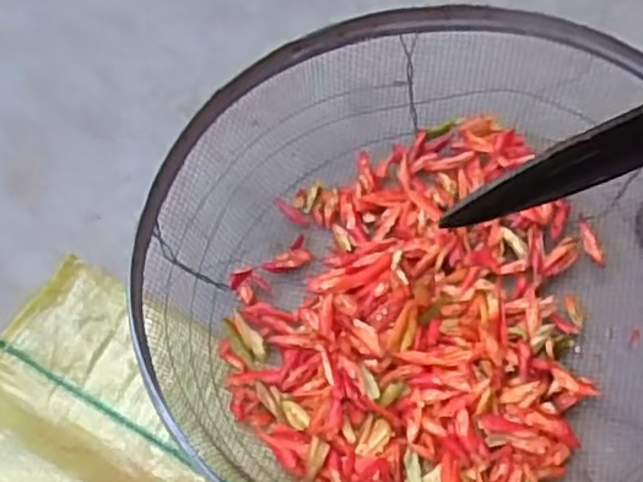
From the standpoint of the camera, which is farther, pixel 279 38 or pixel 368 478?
pixel 279 38

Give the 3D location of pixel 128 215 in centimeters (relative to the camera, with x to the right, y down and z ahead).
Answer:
(-17.6, -2.3, 70.5)

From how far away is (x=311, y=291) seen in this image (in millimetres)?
637

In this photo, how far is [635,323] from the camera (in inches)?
23.88

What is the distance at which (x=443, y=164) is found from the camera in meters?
0.68

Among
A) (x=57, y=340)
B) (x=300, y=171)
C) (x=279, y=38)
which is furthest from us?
(x=279, y=38)

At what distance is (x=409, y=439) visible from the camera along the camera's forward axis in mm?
569

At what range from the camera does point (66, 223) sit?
70.2cm

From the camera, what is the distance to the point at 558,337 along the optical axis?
2.001 ft

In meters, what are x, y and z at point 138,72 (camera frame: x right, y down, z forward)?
(-0.185, -0.168, 0.791)

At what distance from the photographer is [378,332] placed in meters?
0.60

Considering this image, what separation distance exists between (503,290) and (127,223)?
335 millimetres

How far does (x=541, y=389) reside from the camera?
0.58m

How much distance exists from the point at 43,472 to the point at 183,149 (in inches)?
10.49

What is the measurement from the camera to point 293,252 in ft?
2.14

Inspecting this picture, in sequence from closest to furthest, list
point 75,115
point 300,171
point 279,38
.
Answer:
1. point 300,171
2. point 75,115
3. point 279,38

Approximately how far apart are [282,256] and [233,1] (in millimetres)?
336

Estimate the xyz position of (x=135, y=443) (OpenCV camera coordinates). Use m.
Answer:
(-0.146, 0.159, 0.595)

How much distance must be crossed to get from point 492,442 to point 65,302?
362mm

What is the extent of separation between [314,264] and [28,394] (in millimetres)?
257

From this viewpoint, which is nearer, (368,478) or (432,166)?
(368,478)

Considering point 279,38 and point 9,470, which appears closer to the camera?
point 9,470

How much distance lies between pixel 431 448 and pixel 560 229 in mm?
217
